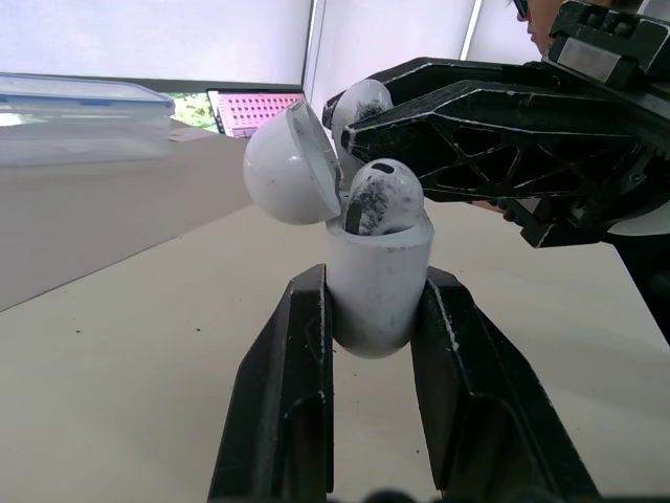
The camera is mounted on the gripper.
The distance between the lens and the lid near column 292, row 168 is 7 centimetres.
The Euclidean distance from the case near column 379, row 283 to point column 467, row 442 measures 3 centimetres.
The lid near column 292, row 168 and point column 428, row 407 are 5 centimetres apart.
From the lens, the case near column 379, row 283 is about 7 centimetres away.
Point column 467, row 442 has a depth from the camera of 6 centimetres.
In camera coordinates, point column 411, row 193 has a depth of 7 centimetres.
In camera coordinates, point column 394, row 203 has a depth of 7 centimetres.
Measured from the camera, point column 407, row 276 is 7 centimetres away.
